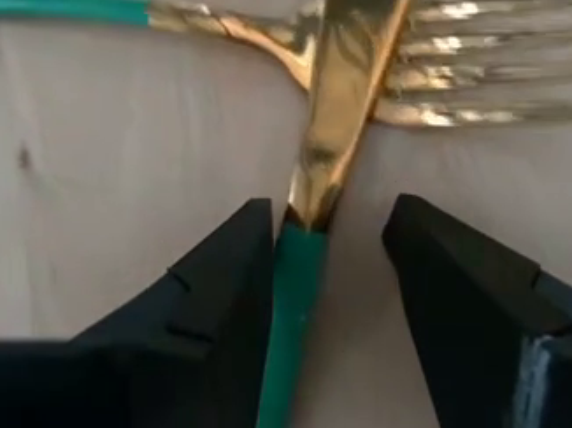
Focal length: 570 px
(1) Estimate the left/right move needed to align the gripper with the fork @ [253, 23].
Solution: The left/right gap between the gripper fingers and the fork @ [253, 23] measures 1.6 cm to the left.
(2) The knife @ [362, 11] within 10 cm of the fingers' ends?
Solution: yes
(3) would 1.7 cm of forward travel leave the gripper short of the fork @ [253, 23]
Solution: no
(4) how about the fork @ [253, 23], up or down from the gripper's centerline in the gripper cam?
Solution: From the wrist cam's viewpoint, getting the tool on the fork @ [253, 23] means going up.
